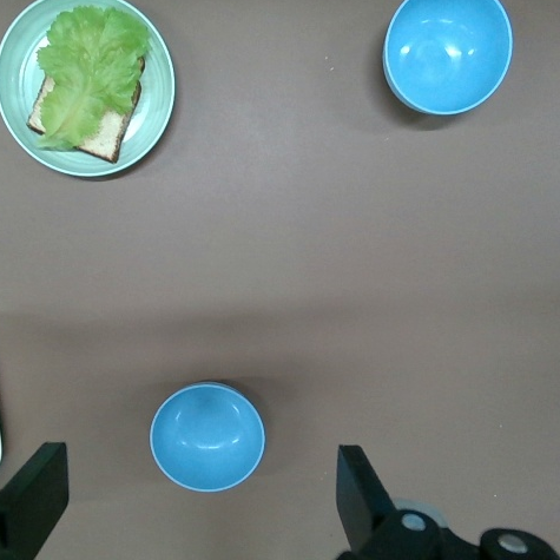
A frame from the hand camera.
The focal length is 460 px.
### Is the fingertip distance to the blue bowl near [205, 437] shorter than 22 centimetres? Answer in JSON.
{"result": false}

